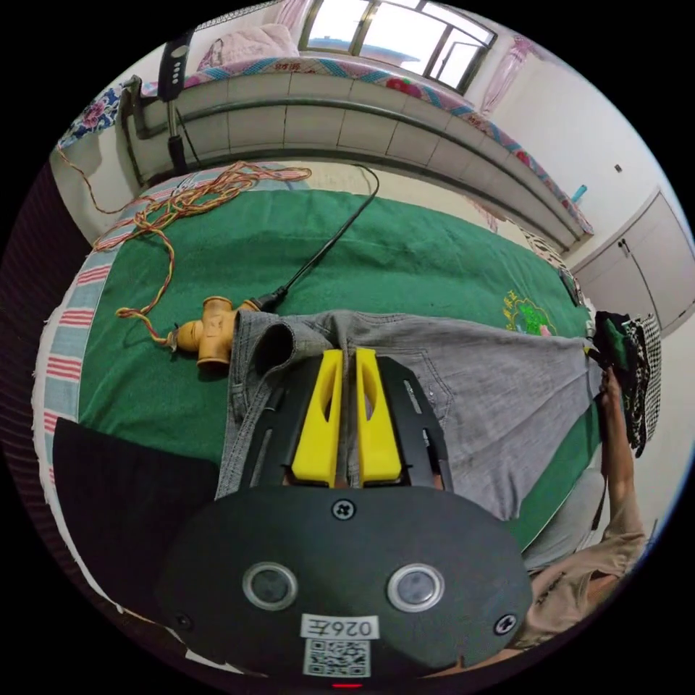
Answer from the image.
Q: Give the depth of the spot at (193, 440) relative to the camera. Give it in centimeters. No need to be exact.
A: About 21 centimeters.
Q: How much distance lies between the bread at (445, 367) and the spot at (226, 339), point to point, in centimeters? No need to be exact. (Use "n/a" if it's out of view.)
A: n/a
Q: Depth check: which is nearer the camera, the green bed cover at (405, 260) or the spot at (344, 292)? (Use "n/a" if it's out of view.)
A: The spot at (344, 292).
